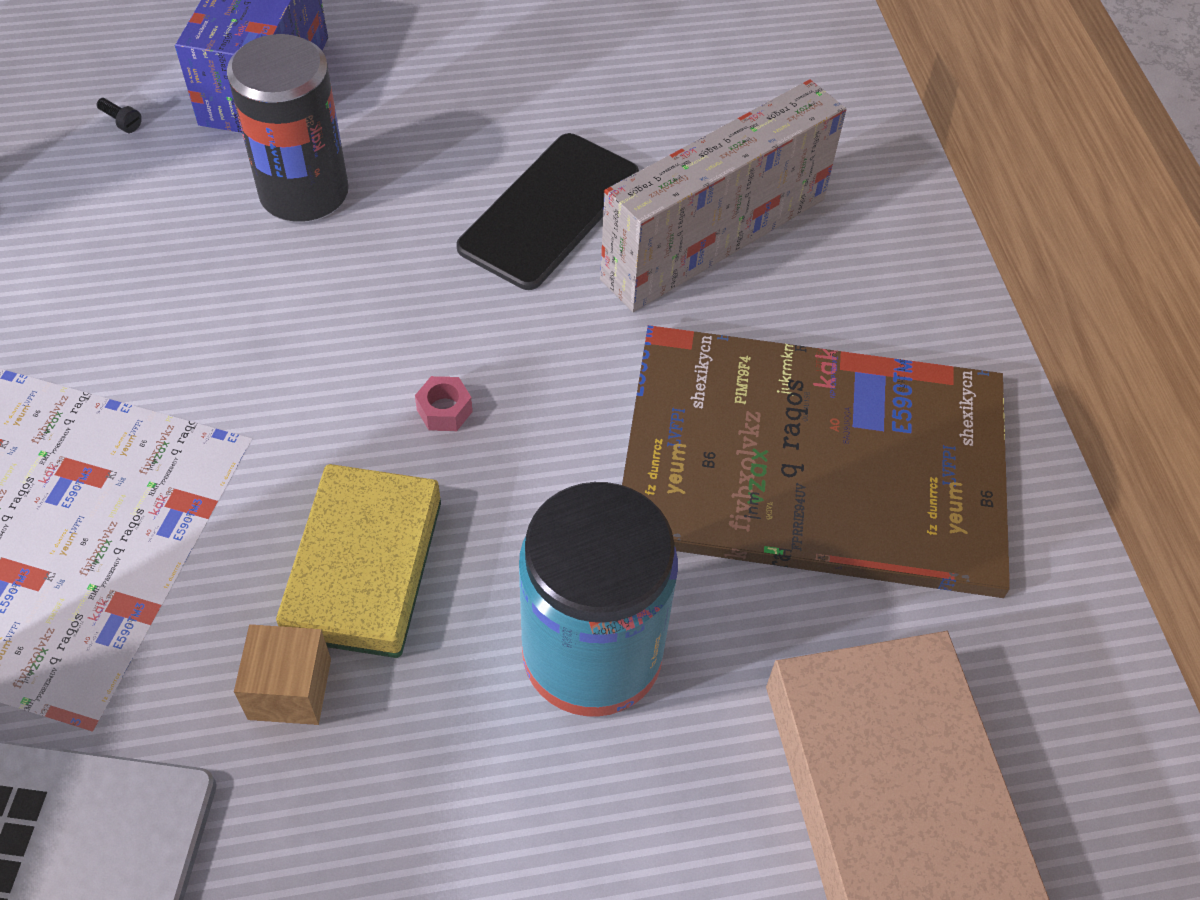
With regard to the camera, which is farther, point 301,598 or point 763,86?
point 763,86

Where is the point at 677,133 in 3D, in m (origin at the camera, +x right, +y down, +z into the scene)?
(0.061, -0.247, 1.023)

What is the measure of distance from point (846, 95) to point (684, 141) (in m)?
0.145

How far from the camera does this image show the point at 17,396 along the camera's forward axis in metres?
0.865

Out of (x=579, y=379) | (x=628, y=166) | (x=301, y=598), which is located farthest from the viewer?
(x=628, y=166)

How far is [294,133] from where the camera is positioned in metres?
0.884

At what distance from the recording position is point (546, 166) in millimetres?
987

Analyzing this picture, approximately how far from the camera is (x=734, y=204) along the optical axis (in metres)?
0.906

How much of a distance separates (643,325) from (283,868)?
0.428 metres

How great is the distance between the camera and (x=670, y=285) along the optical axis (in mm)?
928

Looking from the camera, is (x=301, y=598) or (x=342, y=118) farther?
(x=342, y=118)

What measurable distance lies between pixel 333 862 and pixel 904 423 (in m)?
0.447

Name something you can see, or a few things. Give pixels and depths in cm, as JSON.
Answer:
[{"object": "sponge", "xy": [362, 559], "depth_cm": 77.7}, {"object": "nut", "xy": [443, 391], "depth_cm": 86.9}]

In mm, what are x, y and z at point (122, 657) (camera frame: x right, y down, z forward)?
(-279, 121, 765)

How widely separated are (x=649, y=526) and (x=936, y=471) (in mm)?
257

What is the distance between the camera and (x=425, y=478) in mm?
811

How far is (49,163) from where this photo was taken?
3.224 feet

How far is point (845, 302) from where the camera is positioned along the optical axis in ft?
3.063
